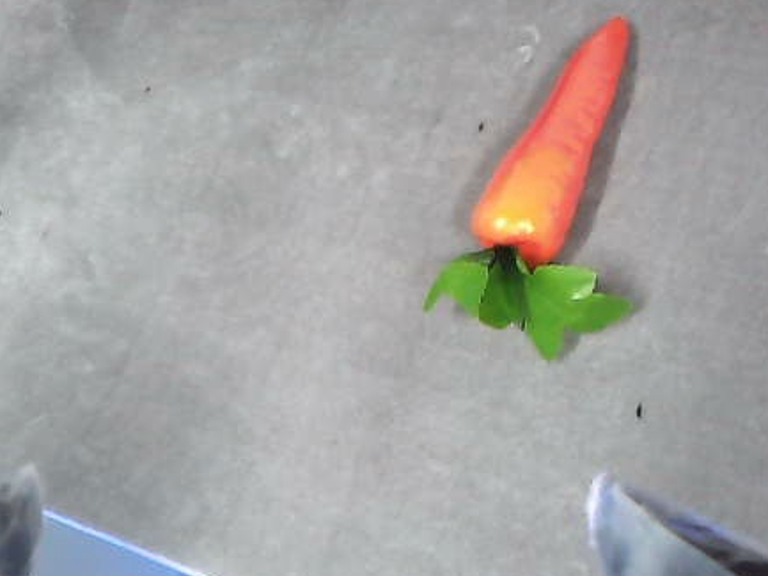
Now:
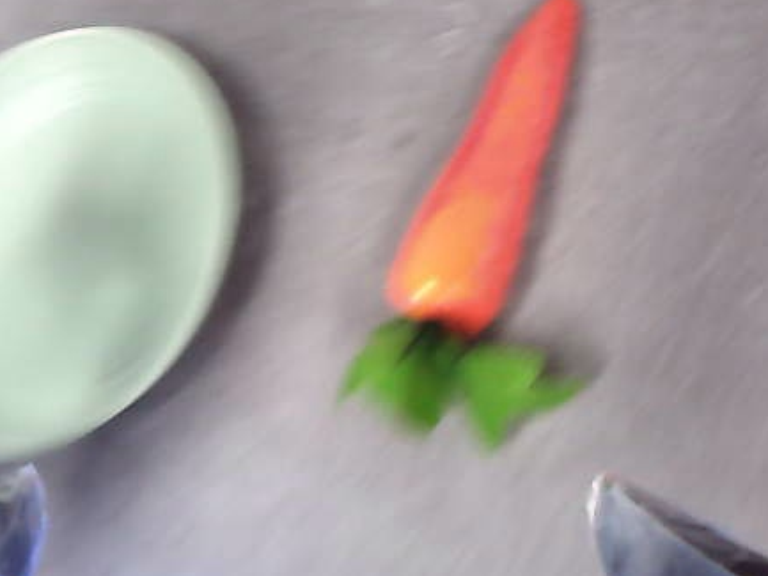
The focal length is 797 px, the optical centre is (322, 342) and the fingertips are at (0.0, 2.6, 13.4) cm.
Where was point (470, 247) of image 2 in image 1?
[542, 192]
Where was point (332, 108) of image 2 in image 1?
[420, 101]
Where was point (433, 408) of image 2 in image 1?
[505, 313]
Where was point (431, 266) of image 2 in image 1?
[509, 205]
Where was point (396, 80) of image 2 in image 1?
[476, 81]
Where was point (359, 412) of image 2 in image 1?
[436, 328]
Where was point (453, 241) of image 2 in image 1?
[527, 188]
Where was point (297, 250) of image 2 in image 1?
[387, 207]
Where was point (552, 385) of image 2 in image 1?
[609, 300]
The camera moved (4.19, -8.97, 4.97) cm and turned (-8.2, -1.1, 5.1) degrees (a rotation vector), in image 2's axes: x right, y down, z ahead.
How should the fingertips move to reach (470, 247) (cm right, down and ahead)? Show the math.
Same point in image 1: (542, 192)
Lens distortion: small
Without the rotation = (542, 192) rotated by (8.2, 1.1, -5.1) degrees = (548, 48)
Parallax in y = 48 - 247 = -199 px
Pixels from centre = 48 - 342 = -294 px
Depth = (focal length · move down - pixels from centre · move ahead) / parallax = (797 · (-8.97) - (-294) · 4.97) / (-199) = (-7149.09 - (-1461.18)) / (-199) = -5687.91 / (-199) = 28.6 cm
Right of the camera = (x - centre x) · depth / focal length = (470 - 322) · 28.6 / 797 = 5.3 cm
Down from the camera = (y - centre y) · depth / focal length = (247 - 342) · 28.6 / 797 = -3.4 cm
Offset = (right, down, depth) - fingertips = (5.3, -3.4, 28.6) - (0.0, 2.6, 13.4) = (5.3, -6.0, 15.2) cm
Would the fingertips close on that exact spot? no
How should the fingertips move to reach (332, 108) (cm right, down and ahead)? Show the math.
Same point in image 1: (420, 101)
Lens distortion: small
Without the rotation = (420, 101) rotated by (8.2, 1.1, -5.1) degrees = (413, -40)
Parallax in y = -40 - 108 = -148 px
Pixels from centre = -40 - 342 = -382 px
Depth = (focal length · move down - pixels from centre · move ahead) / parallax = (797 · (-8.97) - (-382) · 4.97) / (-148) = (-7149.09 - (-1898.54)) / (-148) = -5250.55 / (-148) = 35.5 cm
Right of the camera = (x - centre x) · depth / focal length = (332 - 322) · 35.5 / 797 = 0.4 cm
Down from the camera = (y - centre y) · depth / focal length = (108 - 342) · 35.5 / 797 = -10.4 cm
Offset = (right, down, depth) - fingertips = (0.4, -10.4, 35.5) - (0.0, 2.6, 13.4) = (0.4, -13.0, 22.1) cm
Would the fingertips close on that exact spot? no
